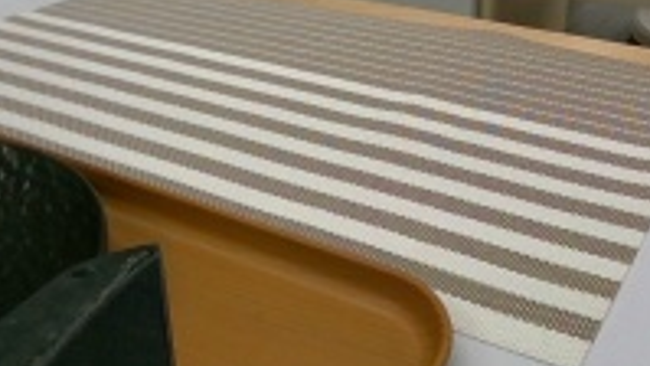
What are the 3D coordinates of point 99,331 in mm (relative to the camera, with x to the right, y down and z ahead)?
(-24, 16, 81)

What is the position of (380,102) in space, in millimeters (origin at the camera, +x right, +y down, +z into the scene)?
(30, -42, 374)

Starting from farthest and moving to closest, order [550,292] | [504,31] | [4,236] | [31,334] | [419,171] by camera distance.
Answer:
[504,31]
[419,171]
[4,236]
[550,292]
[31,334]

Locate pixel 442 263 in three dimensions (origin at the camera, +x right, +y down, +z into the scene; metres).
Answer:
(0.044, 0.029, 0.257)

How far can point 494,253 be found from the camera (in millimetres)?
259

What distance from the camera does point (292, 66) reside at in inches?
16.73

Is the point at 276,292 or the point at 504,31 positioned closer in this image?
the point at 276,292

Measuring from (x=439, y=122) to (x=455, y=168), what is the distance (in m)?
0.044

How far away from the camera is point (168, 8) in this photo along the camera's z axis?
20.98 inches

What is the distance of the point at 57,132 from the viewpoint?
371 mm

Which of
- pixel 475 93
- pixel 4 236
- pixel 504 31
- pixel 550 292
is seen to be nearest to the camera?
pixel 550 292

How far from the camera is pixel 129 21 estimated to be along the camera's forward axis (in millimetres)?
513

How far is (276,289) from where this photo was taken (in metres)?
0.248

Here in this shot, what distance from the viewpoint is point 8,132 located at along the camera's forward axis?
1.227 feet

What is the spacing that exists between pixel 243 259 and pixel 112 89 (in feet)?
0.616

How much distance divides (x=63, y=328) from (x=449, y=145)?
10.63 inches

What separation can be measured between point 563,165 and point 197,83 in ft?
0.685

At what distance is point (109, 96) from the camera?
0.403 metres

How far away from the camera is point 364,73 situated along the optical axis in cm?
41.0

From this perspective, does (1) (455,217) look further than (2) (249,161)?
No

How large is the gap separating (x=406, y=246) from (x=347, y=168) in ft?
0.209

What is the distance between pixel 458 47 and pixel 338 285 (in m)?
0.240

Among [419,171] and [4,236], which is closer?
[4,236]
